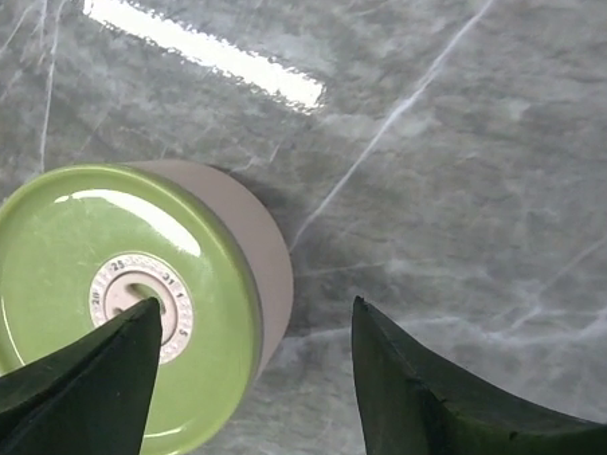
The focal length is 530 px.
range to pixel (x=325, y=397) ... 0.254 metres
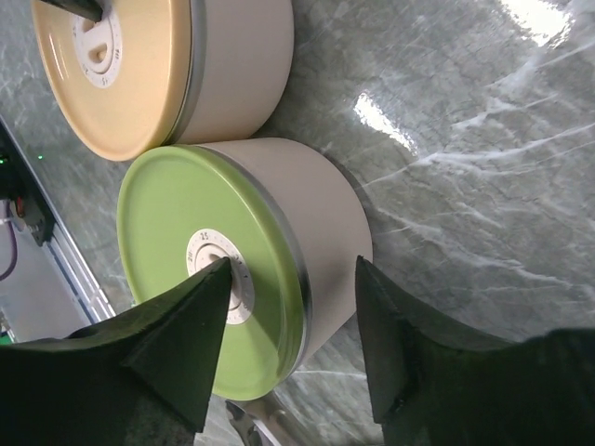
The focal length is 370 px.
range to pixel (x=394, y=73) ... 0.155 metres
